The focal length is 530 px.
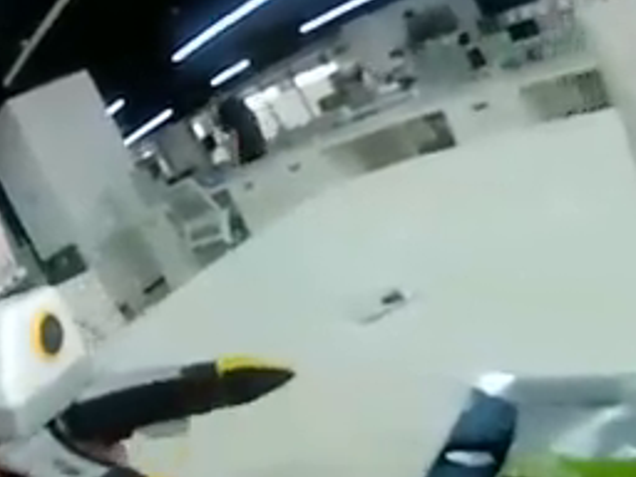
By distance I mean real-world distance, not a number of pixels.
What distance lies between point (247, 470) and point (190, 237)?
3.664 metres

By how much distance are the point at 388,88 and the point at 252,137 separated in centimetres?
149.6

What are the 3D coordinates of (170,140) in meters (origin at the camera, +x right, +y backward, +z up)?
(-1.539, -5.373, 1.088)

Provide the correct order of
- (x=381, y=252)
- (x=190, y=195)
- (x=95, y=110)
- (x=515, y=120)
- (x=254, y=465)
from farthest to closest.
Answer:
(x=95, y=110), (x=190, y=195), (x=515, y=120), (x=381, y=252), (x=254, y=465)

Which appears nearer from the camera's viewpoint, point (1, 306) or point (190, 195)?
point (1, 306)

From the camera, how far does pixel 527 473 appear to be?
20.8 centimetres

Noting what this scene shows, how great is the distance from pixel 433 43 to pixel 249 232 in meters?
2.948

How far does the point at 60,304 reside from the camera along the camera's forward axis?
251 mm

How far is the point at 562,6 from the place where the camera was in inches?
170.04

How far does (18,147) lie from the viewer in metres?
4.449

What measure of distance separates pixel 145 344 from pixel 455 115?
83.08 inches

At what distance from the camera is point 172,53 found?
5362 mm

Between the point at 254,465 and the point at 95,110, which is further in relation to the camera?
the point at 95,110

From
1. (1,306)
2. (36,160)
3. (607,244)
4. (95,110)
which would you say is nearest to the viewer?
(1,306)

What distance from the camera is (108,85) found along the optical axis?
5.326 meters

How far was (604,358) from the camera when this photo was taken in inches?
10.67

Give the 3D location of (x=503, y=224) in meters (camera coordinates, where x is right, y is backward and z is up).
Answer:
(0.205, -0.556, 0.021)

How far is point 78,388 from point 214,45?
558.2 cm

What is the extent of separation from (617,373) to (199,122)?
5.422 metres

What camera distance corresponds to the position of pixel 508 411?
259mm

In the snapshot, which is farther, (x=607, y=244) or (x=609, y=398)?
(x=607, y=244)

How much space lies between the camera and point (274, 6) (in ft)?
16.703

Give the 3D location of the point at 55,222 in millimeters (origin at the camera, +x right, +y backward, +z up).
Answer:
(-2495, -4595, 240)
